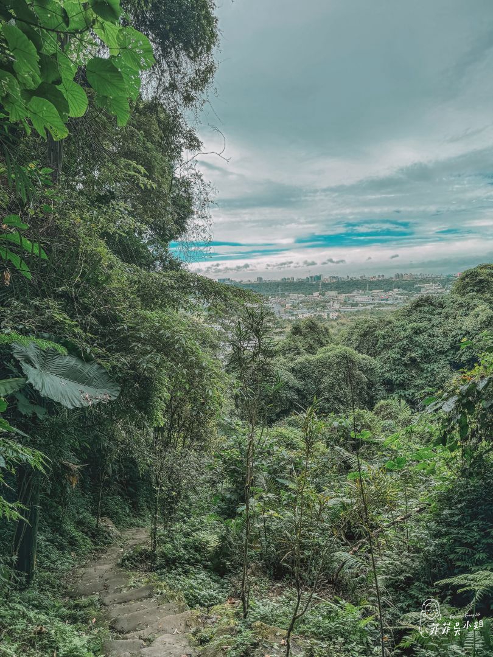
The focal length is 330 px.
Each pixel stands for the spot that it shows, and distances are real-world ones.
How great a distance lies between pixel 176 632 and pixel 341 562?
167cm

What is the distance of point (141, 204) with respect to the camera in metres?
6.53

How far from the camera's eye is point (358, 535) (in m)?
3.99

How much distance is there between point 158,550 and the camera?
415 centimetres

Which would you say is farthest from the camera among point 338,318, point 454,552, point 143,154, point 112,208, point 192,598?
point 338,318

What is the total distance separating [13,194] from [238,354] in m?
2.19

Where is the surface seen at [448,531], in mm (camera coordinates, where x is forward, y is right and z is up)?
(2762, 1672, -1682)

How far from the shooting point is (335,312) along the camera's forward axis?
71.9ft

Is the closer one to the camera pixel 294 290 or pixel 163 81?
pixel 163 81

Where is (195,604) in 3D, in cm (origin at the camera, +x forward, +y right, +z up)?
(313, -48, -259)

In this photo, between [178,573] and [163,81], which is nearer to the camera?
[178,573]

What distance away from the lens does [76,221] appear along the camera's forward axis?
364cm

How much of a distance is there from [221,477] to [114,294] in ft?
9.25

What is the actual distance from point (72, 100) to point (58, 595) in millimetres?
4396

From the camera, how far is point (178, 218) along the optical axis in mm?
8750

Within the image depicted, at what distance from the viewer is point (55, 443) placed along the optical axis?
3336mm

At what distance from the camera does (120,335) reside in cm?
366

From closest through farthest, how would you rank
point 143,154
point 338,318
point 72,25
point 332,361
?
1. point 72,25
2. point 143,154
3. point 332,361
4. point 338,318

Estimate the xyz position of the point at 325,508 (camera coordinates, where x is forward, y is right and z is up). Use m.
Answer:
(3.49, 0.83, -1.88)

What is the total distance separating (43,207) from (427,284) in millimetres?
18647

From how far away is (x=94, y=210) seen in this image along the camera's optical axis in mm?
4152

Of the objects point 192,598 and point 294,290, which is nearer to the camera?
point 192,598

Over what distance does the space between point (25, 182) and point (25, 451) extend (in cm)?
123
